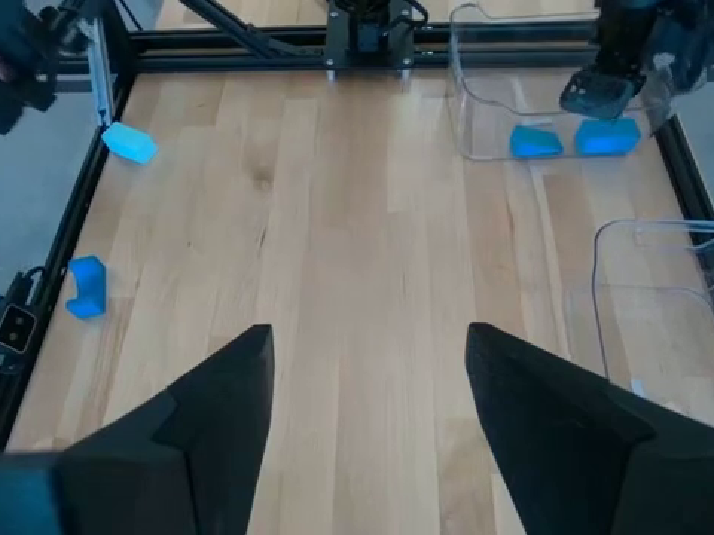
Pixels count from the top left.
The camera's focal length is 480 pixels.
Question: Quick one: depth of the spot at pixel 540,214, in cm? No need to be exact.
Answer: approximately 59cm

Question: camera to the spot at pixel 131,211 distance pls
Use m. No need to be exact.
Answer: approximately 0.60m

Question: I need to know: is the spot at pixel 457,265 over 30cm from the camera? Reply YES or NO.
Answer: YES

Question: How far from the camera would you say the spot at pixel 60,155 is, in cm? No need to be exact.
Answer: approximately 154cm

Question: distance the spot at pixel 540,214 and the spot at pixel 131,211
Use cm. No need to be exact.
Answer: approximately 51cm

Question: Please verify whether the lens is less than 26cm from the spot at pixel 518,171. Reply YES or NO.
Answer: NO

